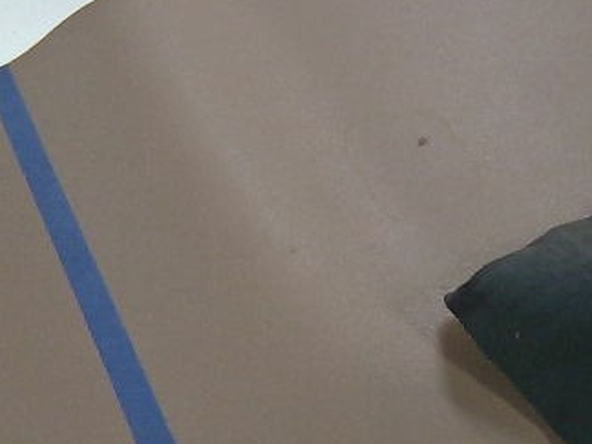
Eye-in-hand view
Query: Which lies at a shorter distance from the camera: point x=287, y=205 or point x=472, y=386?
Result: Point x=472, y=386
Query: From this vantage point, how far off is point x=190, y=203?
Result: 0.295 m
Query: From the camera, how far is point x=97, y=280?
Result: 0.285 m
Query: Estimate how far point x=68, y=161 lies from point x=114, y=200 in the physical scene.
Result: 0.025 m
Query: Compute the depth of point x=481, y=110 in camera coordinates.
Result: 0.299 m
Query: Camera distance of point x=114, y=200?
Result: 0.301 m
